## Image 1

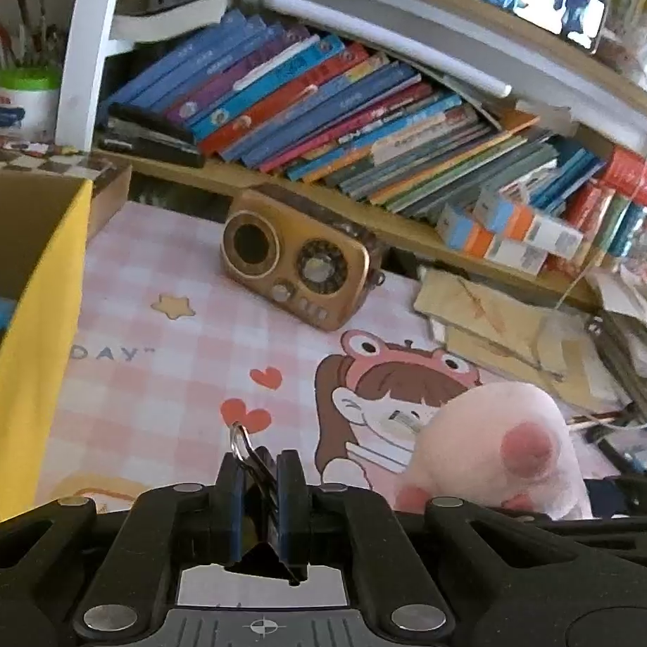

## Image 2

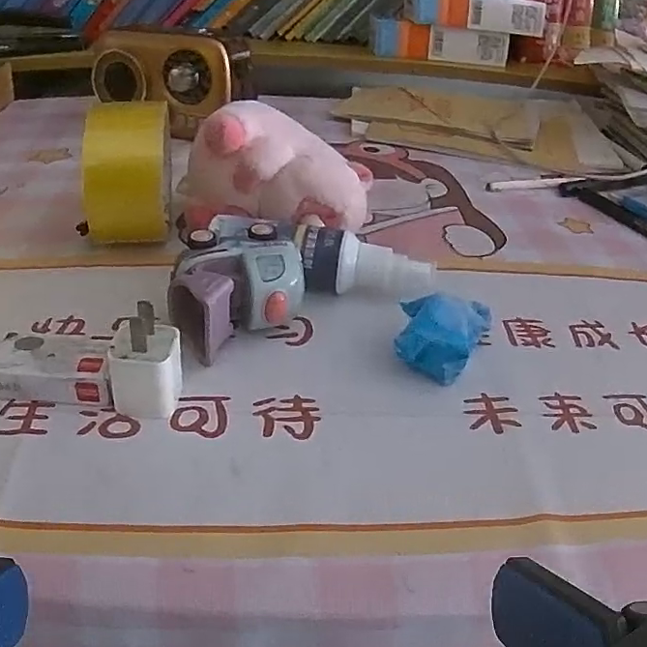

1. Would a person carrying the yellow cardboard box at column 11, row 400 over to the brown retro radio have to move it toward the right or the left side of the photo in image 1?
right
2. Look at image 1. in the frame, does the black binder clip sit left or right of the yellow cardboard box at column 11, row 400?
right
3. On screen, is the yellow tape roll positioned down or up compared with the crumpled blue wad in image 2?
up
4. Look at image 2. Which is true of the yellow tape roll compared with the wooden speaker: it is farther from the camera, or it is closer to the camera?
closer
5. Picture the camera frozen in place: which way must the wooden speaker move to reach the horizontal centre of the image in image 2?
right
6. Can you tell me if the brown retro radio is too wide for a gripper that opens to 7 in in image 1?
no
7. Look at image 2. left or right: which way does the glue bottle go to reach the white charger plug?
left
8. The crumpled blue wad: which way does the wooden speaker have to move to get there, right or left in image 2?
right
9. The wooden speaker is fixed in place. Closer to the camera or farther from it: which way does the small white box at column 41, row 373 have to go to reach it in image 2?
farther
